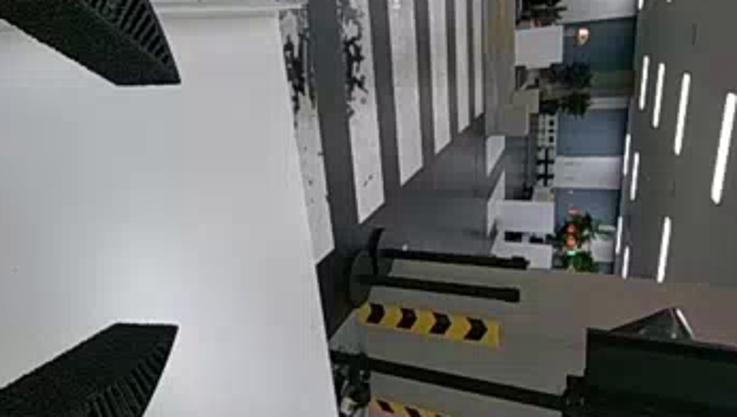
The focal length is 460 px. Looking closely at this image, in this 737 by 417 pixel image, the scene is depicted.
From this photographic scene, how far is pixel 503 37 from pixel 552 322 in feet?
17.675

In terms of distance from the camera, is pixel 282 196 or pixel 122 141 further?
pixel 282 196

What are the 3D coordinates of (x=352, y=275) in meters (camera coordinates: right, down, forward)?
(-0.093, 0.371, 2.566)

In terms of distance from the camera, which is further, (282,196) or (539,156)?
(539,156)

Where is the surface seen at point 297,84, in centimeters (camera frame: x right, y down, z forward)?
(-31.3, -54.3, 199.1)

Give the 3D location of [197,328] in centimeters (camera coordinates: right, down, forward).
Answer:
(-17.6, 12.3, 46.4)

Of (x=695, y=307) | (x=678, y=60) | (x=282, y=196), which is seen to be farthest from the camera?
(x=678, y=60)

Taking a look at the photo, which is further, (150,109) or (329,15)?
(329,15)

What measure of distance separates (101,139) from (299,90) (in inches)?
67.61

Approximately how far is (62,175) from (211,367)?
258mm

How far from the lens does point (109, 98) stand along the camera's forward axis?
0.360 metres

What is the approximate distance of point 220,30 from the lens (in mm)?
473

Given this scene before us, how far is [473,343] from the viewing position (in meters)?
2.528

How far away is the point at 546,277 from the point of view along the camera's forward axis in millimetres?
2930

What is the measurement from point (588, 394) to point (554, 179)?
1418.0 cm

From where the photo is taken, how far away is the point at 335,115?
2346 mm

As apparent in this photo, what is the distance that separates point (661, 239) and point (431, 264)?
6867mm

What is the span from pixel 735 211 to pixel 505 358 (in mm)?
4031

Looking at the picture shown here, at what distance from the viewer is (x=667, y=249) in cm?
780.3

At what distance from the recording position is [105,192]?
36.0 cm

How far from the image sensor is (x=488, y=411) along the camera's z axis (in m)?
2.580

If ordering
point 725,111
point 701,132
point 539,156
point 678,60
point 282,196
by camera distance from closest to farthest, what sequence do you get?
1. point 282,196
2. point 725,111
3. point 701,132
4. point 678,60
5. point 539,156

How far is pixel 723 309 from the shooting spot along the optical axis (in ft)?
8.108
